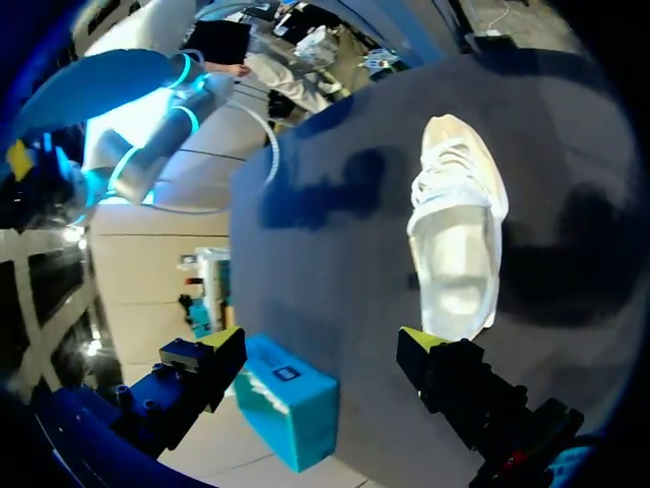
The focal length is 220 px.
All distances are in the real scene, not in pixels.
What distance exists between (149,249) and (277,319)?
1828 mm

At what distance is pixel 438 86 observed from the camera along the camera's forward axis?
245 millimetres

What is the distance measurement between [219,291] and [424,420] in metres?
1.88

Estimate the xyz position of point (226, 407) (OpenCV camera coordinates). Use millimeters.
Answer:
(-1053, 1737, 1711)

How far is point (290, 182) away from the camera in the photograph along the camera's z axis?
0.54 m

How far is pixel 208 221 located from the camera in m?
1.94

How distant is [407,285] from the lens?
0.31 m

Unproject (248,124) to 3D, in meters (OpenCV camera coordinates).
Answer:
(-0.793, -1.324, 1.912)

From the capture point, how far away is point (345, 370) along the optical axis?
1.325ft

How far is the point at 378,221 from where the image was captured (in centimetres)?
35.3

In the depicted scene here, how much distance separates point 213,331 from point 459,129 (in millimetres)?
1942

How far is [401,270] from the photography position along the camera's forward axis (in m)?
0.32

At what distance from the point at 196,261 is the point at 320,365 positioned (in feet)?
5.54

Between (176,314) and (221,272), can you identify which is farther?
(176,314)

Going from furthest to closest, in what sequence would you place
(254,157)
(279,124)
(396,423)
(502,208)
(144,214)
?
(279,124)
(144,214)
(254,157)
(396,423)
(502,208)

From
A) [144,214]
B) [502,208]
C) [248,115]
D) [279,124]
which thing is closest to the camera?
[502,208]

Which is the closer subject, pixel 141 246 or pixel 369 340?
pixel 369 340

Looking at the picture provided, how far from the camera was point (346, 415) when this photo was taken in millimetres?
396

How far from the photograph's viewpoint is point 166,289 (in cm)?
180.0

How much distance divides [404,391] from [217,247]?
2.19m

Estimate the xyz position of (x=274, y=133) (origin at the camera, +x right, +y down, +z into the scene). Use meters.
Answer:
(-0.536, -1.284, 2.108)

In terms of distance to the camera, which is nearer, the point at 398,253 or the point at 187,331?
the point at 398,253

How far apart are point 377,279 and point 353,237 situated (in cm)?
8.9
